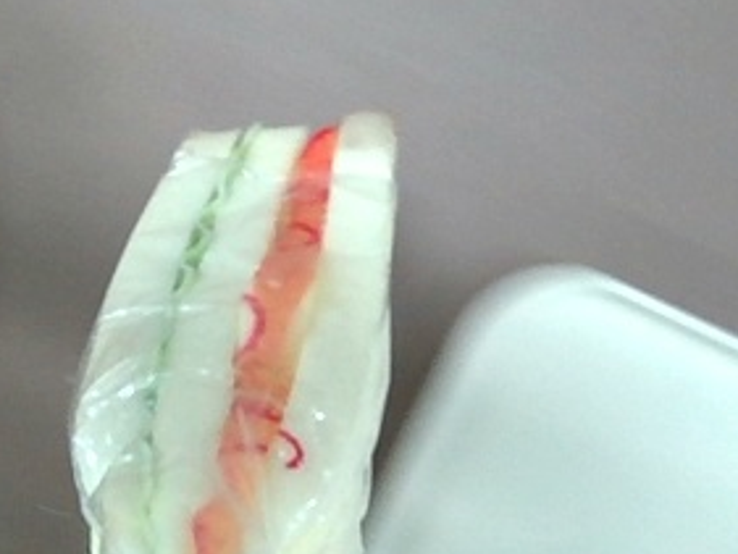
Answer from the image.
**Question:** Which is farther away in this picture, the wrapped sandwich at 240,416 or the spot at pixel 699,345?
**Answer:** The spot at pixel 699,345

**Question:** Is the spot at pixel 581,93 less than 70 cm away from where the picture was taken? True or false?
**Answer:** True

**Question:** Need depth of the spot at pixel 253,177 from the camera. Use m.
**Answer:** Roughly 0.190 m

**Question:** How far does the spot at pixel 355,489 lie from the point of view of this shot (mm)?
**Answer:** Roughly 165 mm

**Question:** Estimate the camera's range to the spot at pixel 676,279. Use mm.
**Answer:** Roughly 311 mm

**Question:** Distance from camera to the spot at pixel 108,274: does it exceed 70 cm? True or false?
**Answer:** False

